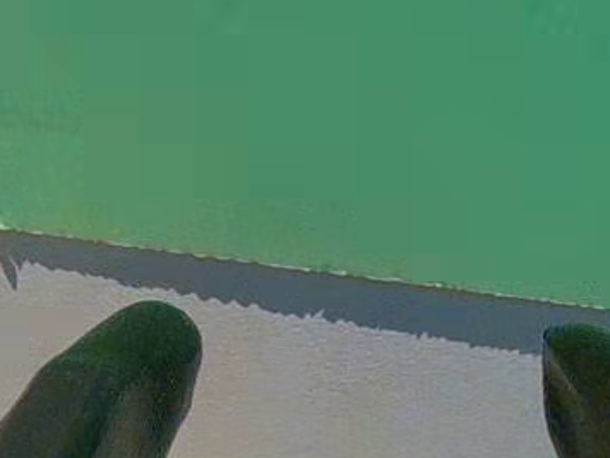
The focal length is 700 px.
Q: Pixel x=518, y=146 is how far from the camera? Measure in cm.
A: Around 17.9 cm
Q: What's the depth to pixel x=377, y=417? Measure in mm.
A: Around 256 mm
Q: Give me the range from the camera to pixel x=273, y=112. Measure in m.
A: Around 0.177 m
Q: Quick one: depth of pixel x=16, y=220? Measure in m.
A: Around 0.204 m
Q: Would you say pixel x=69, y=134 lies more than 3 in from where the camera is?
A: Yes
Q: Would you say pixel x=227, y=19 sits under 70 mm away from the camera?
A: No
